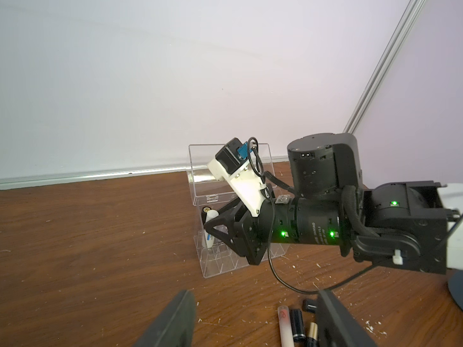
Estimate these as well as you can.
The lateral correction needed for the organizer at pixel (221, 264) is to the left.
In the gripper's forward direction, the gap from the tips to the organizer at pixel (221, 264) measures 23 cm.
